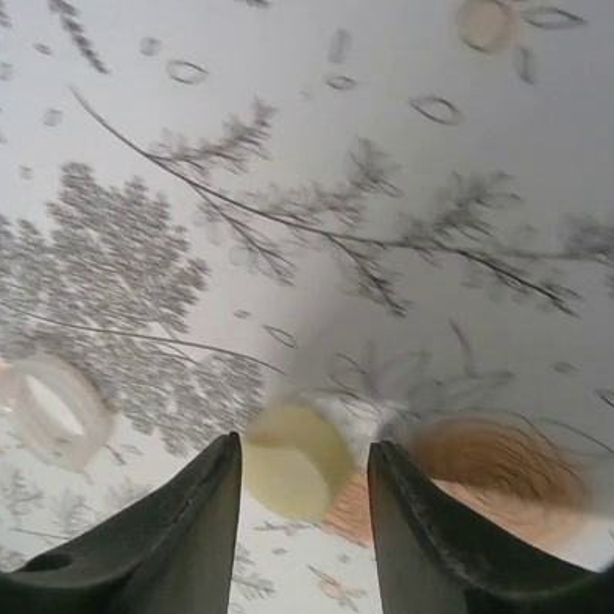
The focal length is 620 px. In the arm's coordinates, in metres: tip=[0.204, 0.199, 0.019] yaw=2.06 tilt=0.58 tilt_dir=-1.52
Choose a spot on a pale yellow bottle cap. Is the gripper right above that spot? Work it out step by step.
Pale yellow bottle cap: at (296, 458)
Spot straight below the gripper: (304, 450)
Offset right in the image ~ 0.001 m
Offset up in the image ~ 0.003 m
Image right, in the arm's axes = (cos(yaw), sin(yaw)) = (cos(2.06), sin(2.06)) = (-0.470, 0.883)
Image up, in the arm's axes = (-sin(yaw), cos(yaw)) = (-0.883, -0.470)
Move = offset right * image right + offset up * image up = 0.001 * (-0.470, 0.883) + 0.003 * (-0.883, -0.470) = (-0.003, -0.001) m
Target = tip + move = (0.204, 0.199) + (-0.003, -0.001) = (0.201, 0.198) m
Length of the move = sqrt((-0.003)**2 + (-0.001)**2) = 0.003 m
Lined up (within 0.02 m)? 0.003 < 0.02, so yes
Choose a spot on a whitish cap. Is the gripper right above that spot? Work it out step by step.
Whitish cap: at (53, 409)
Spot straight below the gripper: (304, 450)
Offset right in the image ~ -0.106 m
Offset up in the image ~ -0.034 m, after correcting for the viewing angle (in raw pixels, the point is above the landing spot)
Image right, in the arm's axes = (cos(yaw), sin(yaw)) = (cos(2.06), sin(2.06)) = (-0.470, 0.883)
Image up, in the arm's axes = (-sin(yaw), cos(yaw)) = (-0.883, -0.470)
Move = offset right * image right + offset up * image up = -0.106 * (-0.470, 0.883) + (-0.034) * (-0.883, -0.470) = (0.080, -0.078) m
Target = tip + move = (0.204, 0.199) + (0.080, -0.078) = (0.284, 0.121) m
Length of the move = sqrt(0.080**2 + (-0.078)**2) = 0.112 m
Lined up (within 0.02 m)? 0.112 >= 0.02, so no
